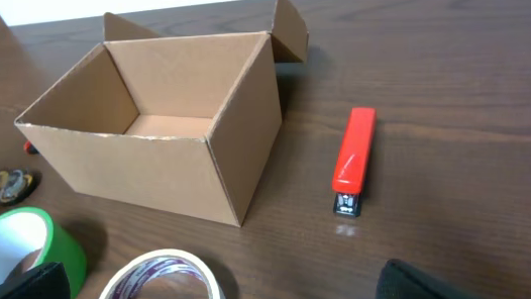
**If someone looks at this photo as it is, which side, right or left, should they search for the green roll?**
left

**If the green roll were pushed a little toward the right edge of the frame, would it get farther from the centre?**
no

